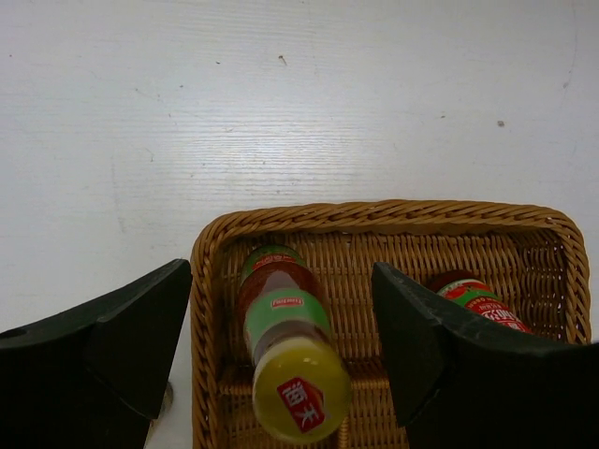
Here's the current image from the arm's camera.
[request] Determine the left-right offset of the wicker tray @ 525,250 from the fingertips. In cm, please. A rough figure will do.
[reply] right by 21 cm
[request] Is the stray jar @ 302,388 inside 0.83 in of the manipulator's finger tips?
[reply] no
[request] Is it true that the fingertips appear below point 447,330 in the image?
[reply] no
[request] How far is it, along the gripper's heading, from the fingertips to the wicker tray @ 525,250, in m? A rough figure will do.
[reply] 0.10 m
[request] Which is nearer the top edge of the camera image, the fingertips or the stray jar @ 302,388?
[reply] the fingertips
